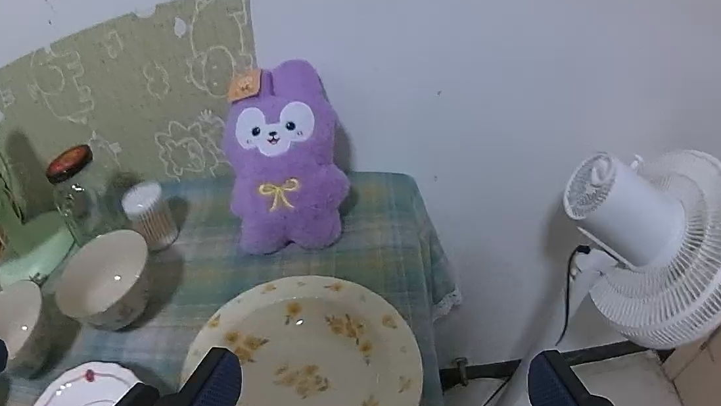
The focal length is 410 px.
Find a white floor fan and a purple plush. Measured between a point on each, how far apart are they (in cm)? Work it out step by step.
White floor fan: at (673, 228), depth ≈ 41.1 cm
Purple plush: at (289, 189), depth ≈ 42.1 cm
Offset in the image plane ≈ 46.1 cm
Depth offset = 42.1 - 41.1 = 1.0 cm
Straight-line distance = √(offset in the image plane² + depth offset²) = √(46.1² + 1.0²) = 46.1 cm
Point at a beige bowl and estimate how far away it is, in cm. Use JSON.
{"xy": [103, 285], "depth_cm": 38.1}
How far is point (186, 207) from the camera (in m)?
0.522
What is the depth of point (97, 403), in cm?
30.3
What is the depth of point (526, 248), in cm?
70.2
